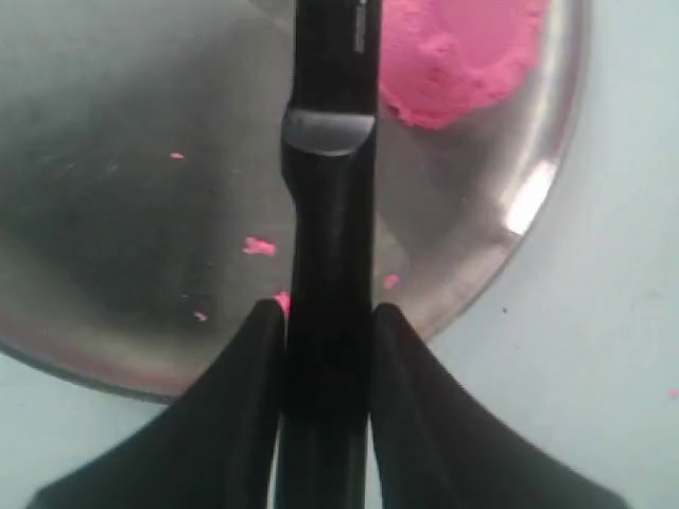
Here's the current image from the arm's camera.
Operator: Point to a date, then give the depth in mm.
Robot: not in the image
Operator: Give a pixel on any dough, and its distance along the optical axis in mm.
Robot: <456, 54>, 182mm
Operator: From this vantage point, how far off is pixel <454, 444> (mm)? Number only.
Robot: 71
